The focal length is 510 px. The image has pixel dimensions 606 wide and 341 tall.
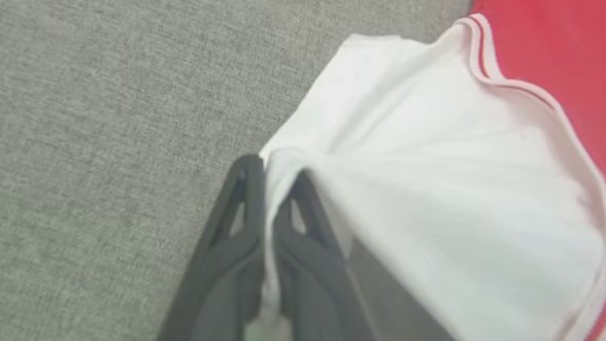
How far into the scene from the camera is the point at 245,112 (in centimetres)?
16.8

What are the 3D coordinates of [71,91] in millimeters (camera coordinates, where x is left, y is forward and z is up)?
(72, 153, 25)

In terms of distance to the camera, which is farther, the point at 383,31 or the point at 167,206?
the point at 383,31

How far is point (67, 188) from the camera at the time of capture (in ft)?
0.465

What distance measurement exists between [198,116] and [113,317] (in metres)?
0.065

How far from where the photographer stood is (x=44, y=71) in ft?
0.500

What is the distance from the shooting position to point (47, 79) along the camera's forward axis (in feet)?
0.497

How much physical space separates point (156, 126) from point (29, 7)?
6.0cm

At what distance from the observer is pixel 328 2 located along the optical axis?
0.203 m

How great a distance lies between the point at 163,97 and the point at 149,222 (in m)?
0.042

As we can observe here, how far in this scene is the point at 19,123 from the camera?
0.144 metres

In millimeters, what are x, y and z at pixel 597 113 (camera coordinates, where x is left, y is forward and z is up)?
(-138, 238, 27)

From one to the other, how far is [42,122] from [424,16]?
0.518ft

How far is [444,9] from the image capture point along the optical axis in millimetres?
226

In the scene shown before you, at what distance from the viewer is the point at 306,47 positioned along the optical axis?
0.618 feet

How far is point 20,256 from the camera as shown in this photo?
0.434 ft

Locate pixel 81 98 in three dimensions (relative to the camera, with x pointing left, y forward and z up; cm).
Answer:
(6.9, 15.2, 2.2)

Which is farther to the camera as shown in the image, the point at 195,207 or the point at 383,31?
the point at 383,31

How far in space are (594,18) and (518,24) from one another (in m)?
0.068

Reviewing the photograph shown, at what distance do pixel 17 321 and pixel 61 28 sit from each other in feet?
0.302
